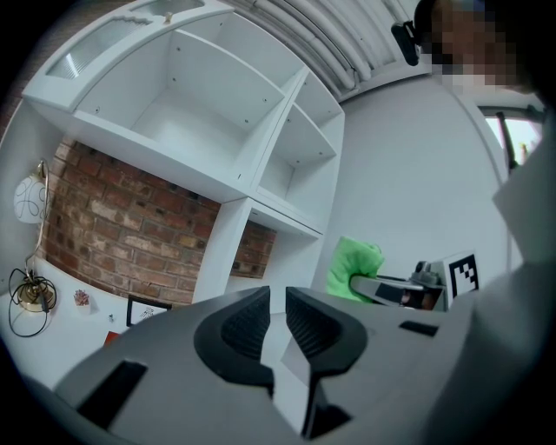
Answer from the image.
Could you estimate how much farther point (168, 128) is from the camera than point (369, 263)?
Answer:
Approx. 0.163 m.
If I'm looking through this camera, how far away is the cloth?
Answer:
Approx. 0.169 m.
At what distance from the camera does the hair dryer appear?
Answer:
No hair dryer visible.
